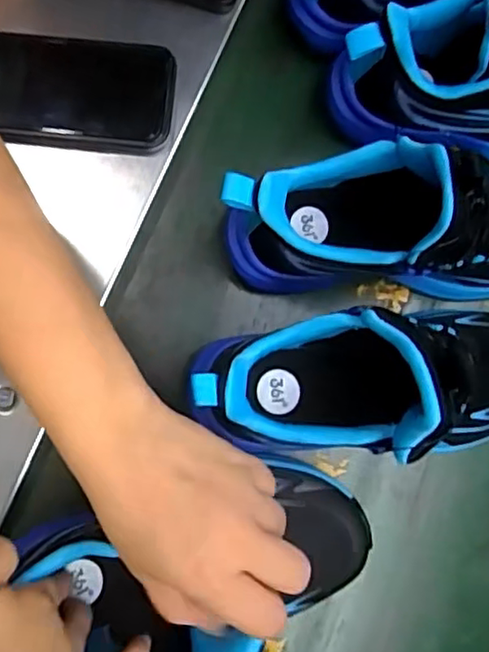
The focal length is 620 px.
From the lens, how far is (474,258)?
15.16 inches

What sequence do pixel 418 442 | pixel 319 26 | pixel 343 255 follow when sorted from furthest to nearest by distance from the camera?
pixel 319 26 → pixel 343 255 → pixel 418 442

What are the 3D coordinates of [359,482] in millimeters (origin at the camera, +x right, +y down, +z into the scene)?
(72, 99, 443)

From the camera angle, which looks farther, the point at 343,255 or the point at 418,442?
the point at 343,255

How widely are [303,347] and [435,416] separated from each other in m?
0.118

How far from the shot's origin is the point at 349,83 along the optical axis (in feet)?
1.383

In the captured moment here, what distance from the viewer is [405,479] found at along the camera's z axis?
0.447m

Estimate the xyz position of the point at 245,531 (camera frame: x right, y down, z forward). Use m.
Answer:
(-0.002, 0.085, 0.283)

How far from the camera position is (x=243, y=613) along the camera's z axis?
0.277 metres

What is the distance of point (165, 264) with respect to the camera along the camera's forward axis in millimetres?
443

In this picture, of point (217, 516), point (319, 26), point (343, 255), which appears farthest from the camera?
point (319, 26)

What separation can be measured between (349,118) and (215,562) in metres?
0.312

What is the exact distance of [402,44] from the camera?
362 mm

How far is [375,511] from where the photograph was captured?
17.51 inches

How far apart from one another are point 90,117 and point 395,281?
0.239 m

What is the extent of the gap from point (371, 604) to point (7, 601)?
0.243 meters

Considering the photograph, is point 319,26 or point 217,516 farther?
point 319,26

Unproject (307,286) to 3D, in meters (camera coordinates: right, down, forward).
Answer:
(0.040, -0.030, 0.425)

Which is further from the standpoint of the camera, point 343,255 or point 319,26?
point 319,26

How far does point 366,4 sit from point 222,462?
0.317 m

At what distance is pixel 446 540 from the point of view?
45.0cm

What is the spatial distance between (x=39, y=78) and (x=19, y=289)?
229mm

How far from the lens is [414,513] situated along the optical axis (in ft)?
1.472
